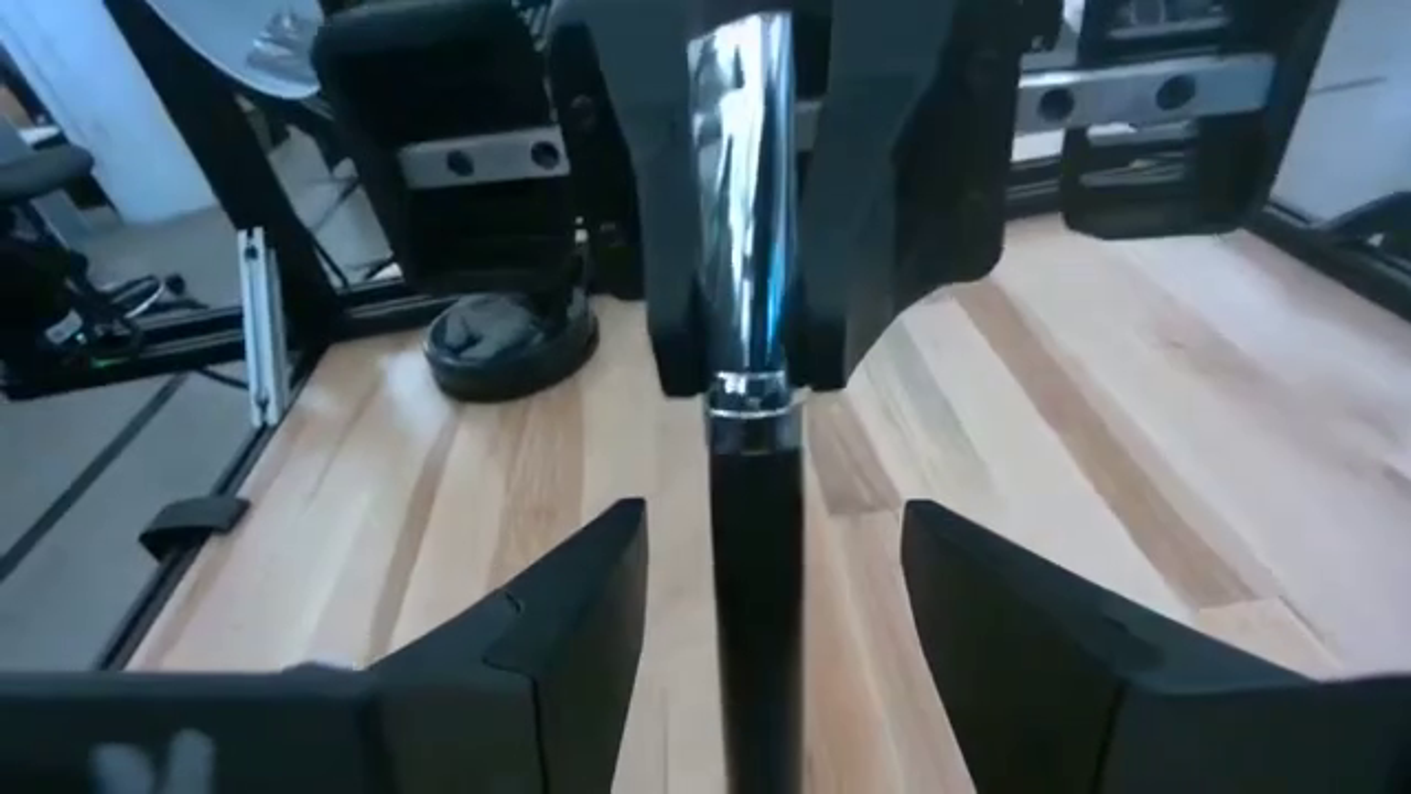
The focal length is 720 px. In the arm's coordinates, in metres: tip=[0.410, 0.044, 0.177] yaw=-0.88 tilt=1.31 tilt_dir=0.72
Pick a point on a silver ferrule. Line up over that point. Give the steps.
Silver ferrule: at (741, 54)
Going straight down, the gripper lands at: (776, 522)
Offset right in the image ~ 0.001 m
Offset up in the image ~ 0.012 m
Image right, in the arm's axes = (cos(yaw), sin(yaw)) = (cos(-0.88), sin(-0.88)) = (0.637, -0.771)
Image up, in the arm's axes = (-sin(yaw), cos(yaw)) = (0.771, 0.637)
Move = offset right * image right + offset up * image up = 0.001 * (0.637, -0.771) + 0.012 * (0.771, 0.637) = (0.010, 0.007) m
Target = tip + move = (0.410, 0.044) + (0.010, 0.007) = (0.420, 0.051) m
Length of the move = sqrt(0.010**2 + 0.007**2) = 0.012 m
Lined up before the move (within 0.02 m)? 0.012 < 0.02, so yes
